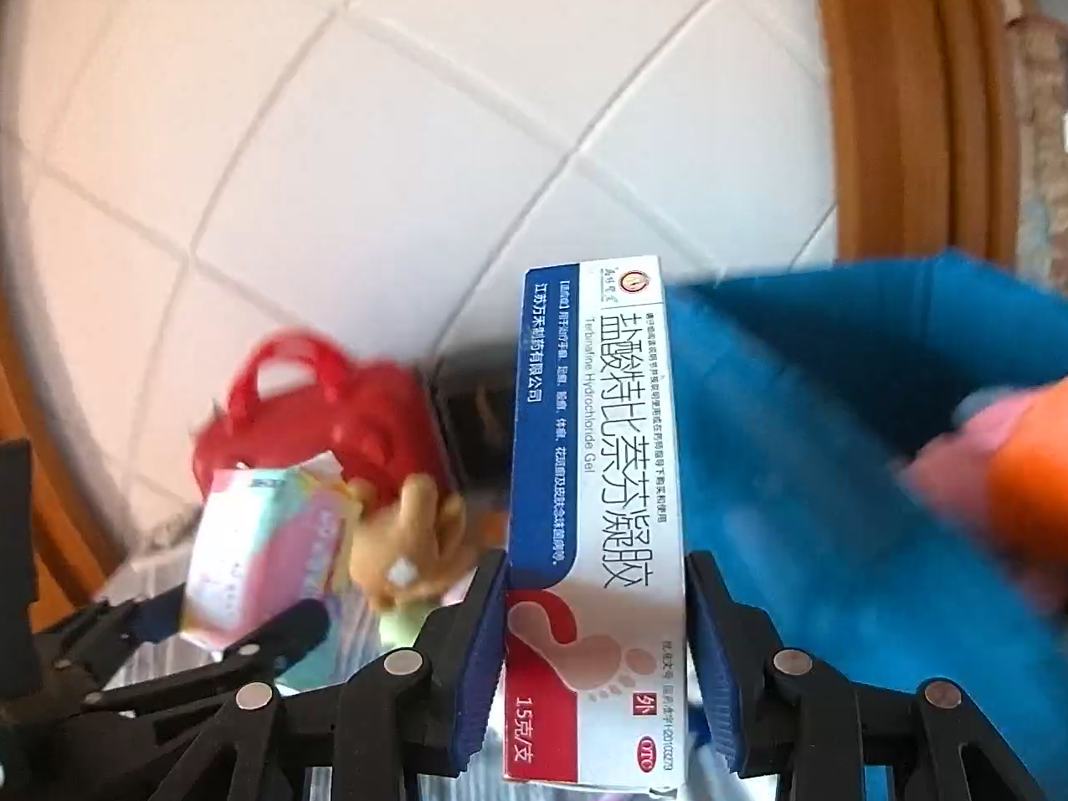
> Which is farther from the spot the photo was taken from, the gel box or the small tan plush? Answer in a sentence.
Out of the gel box and the small tan plush, the one further from the camera is the small tan plush.
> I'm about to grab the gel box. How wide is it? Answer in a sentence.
The real-world width of the gel box is close to 37mm.
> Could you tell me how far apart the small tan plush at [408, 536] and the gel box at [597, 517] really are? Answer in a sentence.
The estimated distance from the gel box to the small tan plush is 358mm.
